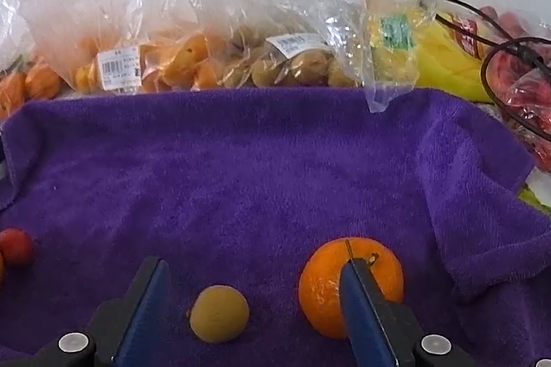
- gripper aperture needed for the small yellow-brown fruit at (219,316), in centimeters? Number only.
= 2.4
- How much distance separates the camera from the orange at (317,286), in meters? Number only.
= 0.150
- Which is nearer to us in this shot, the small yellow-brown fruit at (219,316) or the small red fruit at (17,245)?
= small yellow-brown fruit
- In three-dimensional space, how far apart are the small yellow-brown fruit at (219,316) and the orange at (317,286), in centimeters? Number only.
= 4.2
